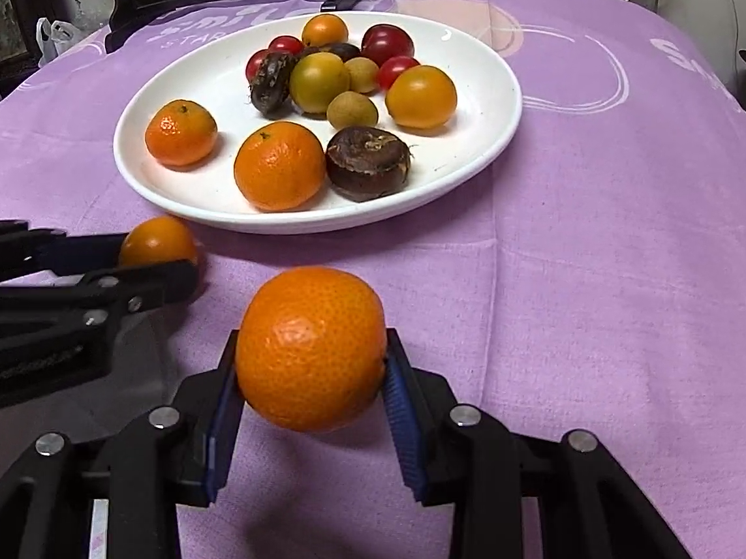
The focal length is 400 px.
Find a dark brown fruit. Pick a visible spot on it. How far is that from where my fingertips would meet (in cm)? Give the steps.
Where the fingertips would meet: at (320, 350), depth: about 12.9 cm
Dark brown fruit: at (367, 162), depth: about 18.2 cm
Forward = object depth - fingertip depth = 18.2 - 12.9 = 5.3 cm
Right of the fingertips: about 2.2 cm
Down from the fingertips: about -7.3 cm
Total distance = sqrt(forward^2 + right^2 + down^2) = sqrt(5.3^2 + 2.2^2 + (-7.3)^2) = 9.3 cm
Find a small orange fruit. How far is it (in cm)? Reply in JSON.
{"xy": [312, 336], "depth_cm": 9.3}
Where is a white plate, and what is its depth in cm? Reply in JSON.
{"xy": [207, 76], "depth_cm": 30.1}
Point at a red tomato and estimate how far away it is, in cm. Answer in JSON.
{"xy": [395, 64], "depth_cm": 23.5}
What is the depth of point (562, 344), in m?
0.131
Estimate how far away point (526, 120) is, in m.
0.220
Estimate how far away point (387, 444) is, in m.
0.124
